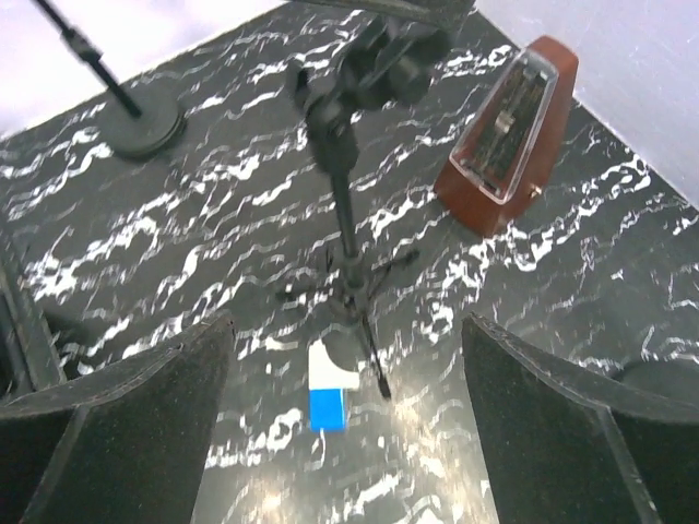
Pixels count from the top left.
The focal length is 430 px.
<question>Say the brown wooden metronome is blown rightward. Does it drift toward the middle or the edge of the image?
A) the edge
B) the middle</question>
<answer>A</answer>
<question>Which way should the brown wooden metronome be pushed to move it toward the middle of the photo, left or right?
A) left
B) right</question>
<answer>A</answer>
